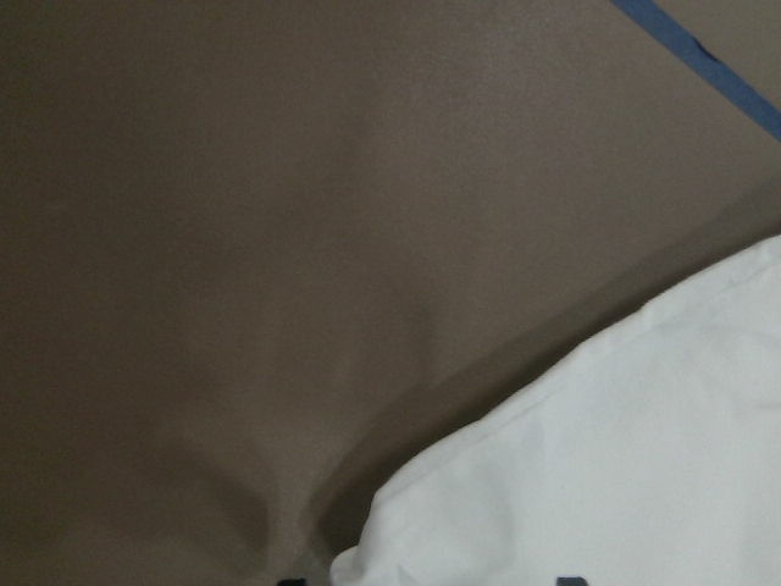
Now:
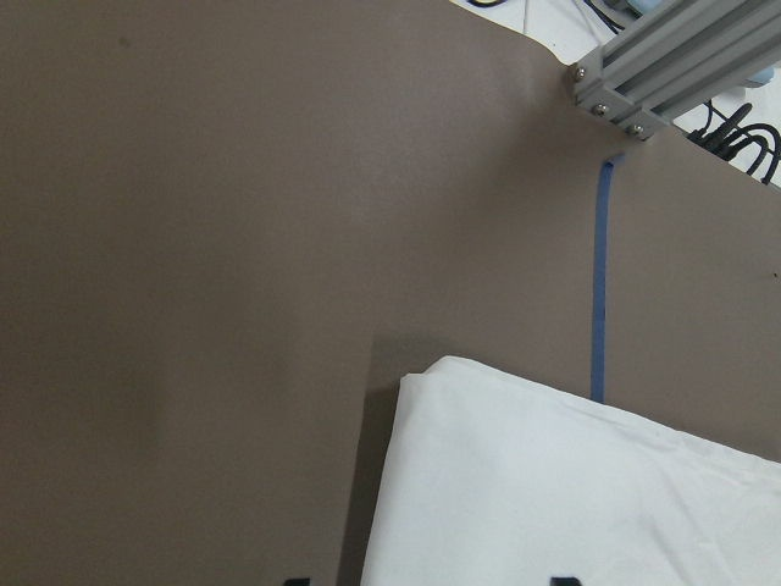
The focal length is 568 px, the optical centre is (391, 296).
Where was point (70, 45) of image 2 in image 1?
out of view
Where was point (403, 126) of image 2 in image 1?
out of view
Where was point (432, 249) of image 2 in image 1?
out of view
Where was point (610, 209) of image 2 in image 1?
out of view
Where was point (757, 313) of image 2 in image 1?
out of view
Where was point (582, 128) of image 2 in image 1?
out of view
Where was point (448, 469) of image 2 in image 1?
out of view
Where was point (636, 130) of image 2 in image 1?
out of view
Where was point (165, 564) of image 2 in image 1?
out of view
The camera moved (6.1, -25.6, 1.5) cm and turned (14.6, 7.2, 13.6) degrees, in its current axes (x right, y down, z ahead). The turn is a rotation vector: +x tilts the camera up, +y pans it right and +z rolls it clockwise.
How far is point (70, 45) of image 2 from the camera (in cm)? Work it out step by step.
Match in image 1: out of view, so can't triangulate
Depth by eye ≈ 22.9 cm
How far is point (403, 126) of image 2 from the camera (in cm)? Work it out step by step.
Match in image 1: out of view, so can't triangulate
Depth by eye ≈ 29.9 cm
